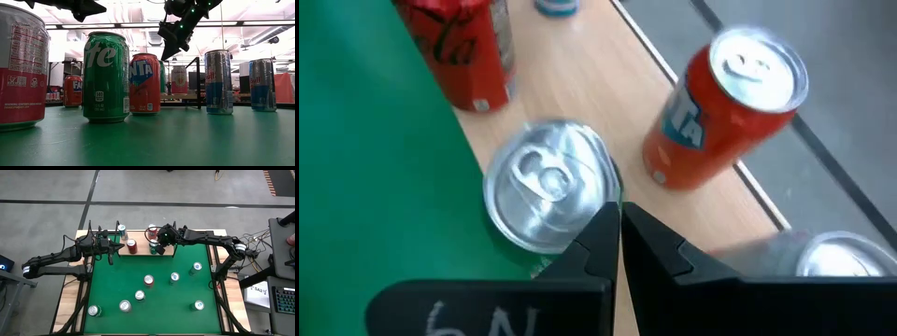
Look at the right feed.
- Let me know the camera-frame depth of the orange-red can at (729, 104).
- 15.2 cm
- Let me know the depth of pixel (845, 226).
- 122.8 cm
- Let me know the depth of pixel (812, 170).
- 131.0 cm
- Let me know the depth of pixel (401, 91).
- 31.3 cm
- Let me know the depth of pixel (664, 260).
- 6.5 cm
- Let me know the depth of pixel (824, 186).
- 128.6 cm
